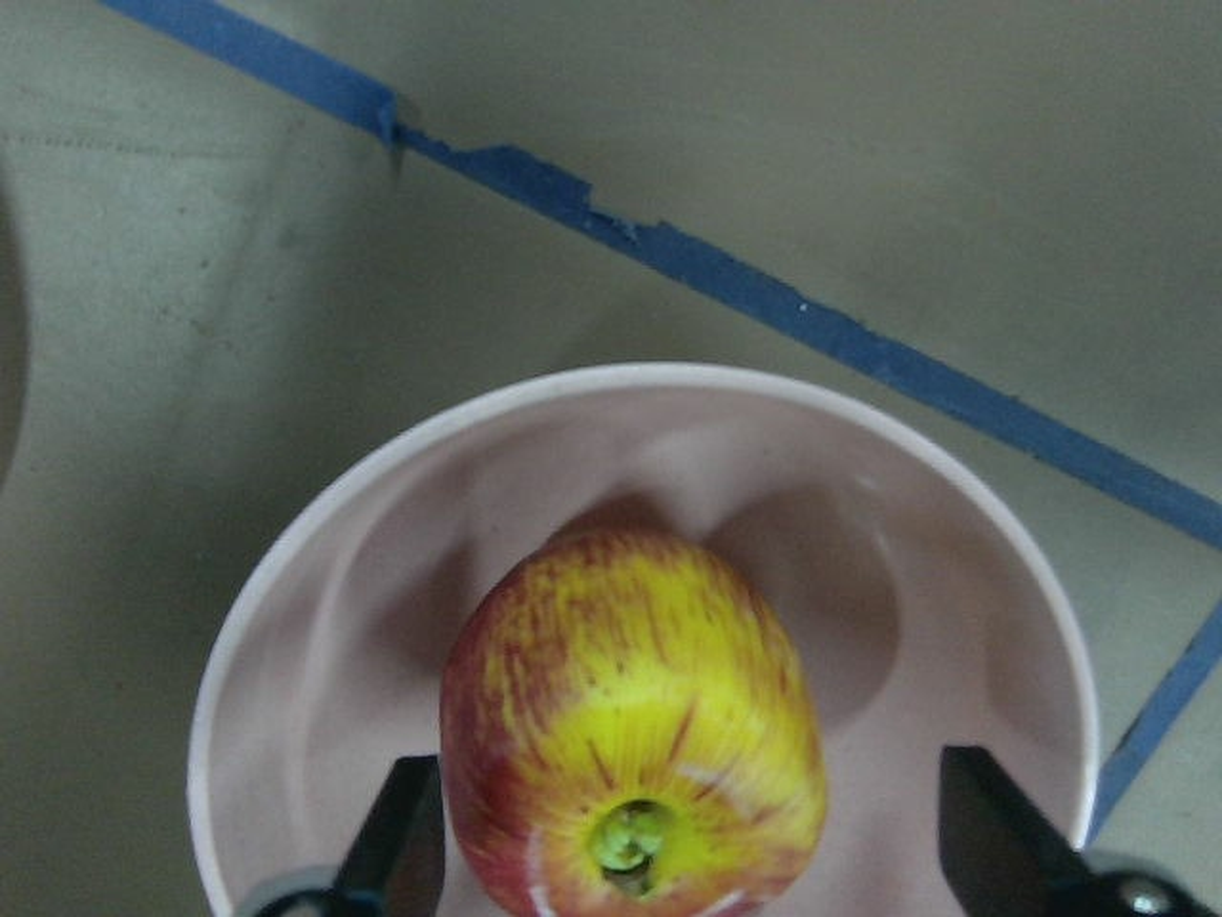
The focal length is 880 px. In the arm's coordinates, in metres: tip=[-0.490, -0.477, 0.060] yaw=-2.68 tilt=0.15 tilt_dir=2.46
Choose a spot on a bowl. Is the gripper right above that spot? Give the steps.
Bowl: at (923, 606)
Going straight down, the gripper lands at: (684, 778)
Offset right in the picture ≈ 0.053 m
Offset up in the picture ≈ 0.021 m
Picture right, in the arm's axes = (cos(yaw), sin(yaw)) = (cos(-2.68), sin(-2.68)) = (-0.895, -0.445)
Picture up, in the arm's axes = (-sin(yaw), cos(yaw)) = (0.445, -0.895)
Move = offset right * picture right + offset up * picture up = 0.053 * (-0.895, -0.445) + 0.021 * (0.445, -0.895) = (-0.038, -0.042) m
Goal = tip + move = (-0.490, -0.477) + (-0.038, -0.042) = (-0.528, -0.519) m
Length of the move = sqrt((-0.038)^2 + (-0.042)^2) = 0.057 m
Lined up (within 0.02 m)? 0.057 >= 0.02, so no
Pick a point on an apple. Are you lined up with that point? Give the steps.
Apple: at (634, 759)
Going straight down, the gripper lands at: (684, 778)
Offset right in the picture ≈ -0.011 m
Offset up in the picture ≈ 0.014 m
Picture right, in the arm's axes = (cos(yaw), sin(yaw)) = (cos(-2.68), sin(-2.68)) = (-0.895, -0.445)
Picture up, in the arm's axes = (-sin(yaw), cos(yaw)) = (0.445, -0.895)
Move = offset right * picture right + offset up * picture up = -0.011 * (-0.895, -0.445) + 0.014 * (0.445, -0.895) = (0.016, -0.008) m
Goal = tip + move = (-0.490, -0.477) + (0.016, -0.008) = (-0.474, -0.485) m
Length of the move = sqrt(0.016^2 + (-0.008)^2) = 0.018 m
Lined up (within 0.02 m)? 0.018 < 0.02, so yes
